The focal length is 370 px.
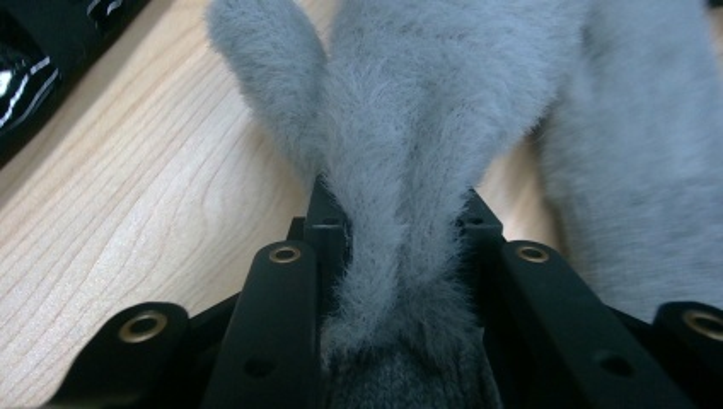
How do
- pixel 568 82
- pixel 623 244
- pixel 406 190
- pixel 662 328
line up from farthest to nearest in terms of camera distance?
pixel 568 82 → pixel 623 244 → pixel 406 190 → pixel 662 328

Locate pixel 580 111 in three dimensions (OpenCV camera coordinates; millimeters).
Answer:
(99, -42, 167)

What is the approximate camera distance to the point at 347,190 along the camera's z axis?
9.5cm

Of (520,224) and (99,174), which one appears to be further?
(520,224)

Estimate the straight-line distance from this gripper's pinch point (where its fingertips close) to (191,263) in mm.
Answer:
81

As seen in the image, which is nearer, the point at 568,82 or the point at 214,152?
the point at 214,152

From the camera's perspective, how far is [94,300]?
13.0 centimetres

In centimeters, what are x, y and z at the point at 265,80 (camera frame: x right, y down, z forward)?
(-2.9, -3.7, 11.1)

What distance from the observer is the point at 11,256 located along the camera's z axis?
0.424 ft

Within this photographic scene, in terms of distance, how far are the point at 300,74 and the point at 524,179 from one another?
11.5 cm

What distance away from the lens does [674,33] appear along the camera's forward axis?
18.3cm

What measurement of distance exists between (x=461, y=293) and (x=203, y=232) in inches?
3.96

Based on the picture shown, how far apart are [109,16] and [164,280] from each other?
0.108 meters

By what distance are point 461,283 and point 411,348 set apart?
0.064ft

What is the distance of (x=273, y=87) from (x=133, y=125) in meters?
0.076

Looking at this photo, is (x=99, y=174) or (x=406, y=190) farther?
(x=99, y=174)

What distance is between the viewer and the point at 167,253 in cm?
13.8

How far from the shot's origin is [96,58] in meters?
0.153

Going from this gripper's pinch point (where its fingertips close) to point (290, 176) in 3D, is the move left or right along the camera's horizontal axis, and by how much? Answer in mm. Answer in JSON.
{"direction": "left", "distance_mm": 39}

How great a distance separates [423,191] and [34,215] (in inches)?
5.55

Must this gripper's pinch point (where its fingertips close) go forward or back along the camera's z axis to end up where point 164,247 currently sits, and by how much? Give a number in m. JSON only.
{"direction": "forward", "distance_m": 0.027}

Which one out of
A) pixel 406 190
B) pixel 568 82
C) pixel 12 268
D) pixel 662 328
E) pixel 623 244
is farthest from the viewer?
pixel 568 82

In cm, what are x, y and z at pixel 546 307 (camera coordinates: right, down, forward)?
(3.1, 1.7, 6.1)

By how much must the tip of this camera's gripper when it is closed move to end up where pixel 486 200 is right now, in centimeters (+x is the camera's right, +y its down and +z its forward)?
(4.6, -0.4, 5.4)

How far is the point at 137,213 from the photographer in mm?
140

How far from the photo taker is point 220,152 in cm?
15.1

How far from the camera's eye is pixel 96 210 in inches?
5.42
